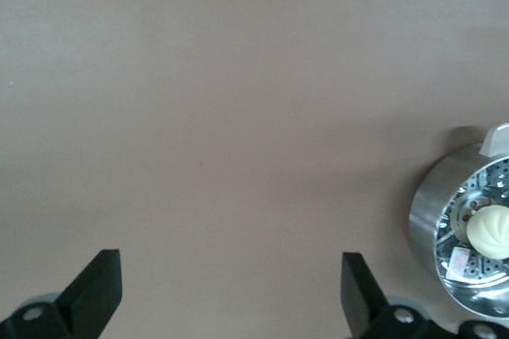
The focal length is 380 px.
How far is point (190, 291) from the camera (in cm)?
56.5
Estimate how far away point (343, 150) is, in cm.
55.0
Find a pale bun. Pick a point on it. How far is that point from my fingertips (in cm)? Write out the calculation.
Where the fingertips would meet: at (234, 260), depth ≈ 16.4 cm
Pale bun: at (496, 232), depth ≈ 54.3 cm
Forward = object depth − fingertip depth = 54.3 − 16.4 = 37.9 cm
Right of the fingertips ≈ 35.7 cm
Down from the fingertips ≈ 9.9 cm
Straight-line distance = √(forward² + right² + down²) = √(37.9² + 35.7² + 9.9²) = 53.0 cm
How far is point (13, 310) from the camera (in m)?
0.550
